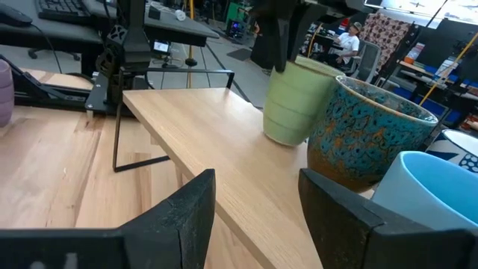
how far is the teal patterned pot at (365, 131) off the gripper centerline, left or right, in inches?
right by 4.0 in
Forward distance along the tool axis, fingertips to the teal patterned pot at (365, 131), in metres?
approx. 0.102 m
